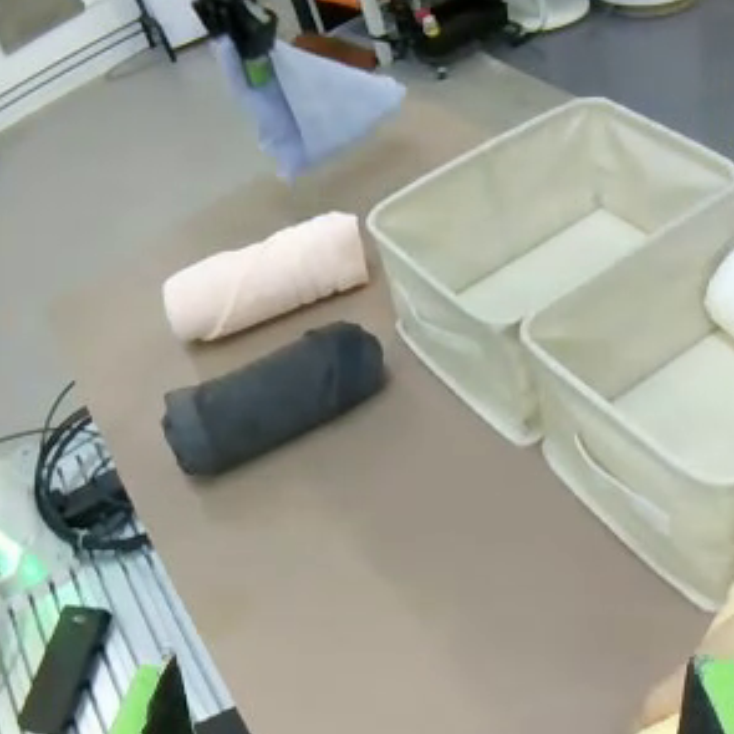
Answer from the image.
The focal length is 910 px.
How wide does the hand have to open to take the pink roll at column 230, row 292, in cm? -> 7.8 centimeters
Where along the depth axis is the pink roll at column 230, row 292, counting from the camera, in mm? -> 910 millimeters
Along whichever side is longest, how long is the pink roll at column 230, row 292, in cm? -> 21.2 centimeters
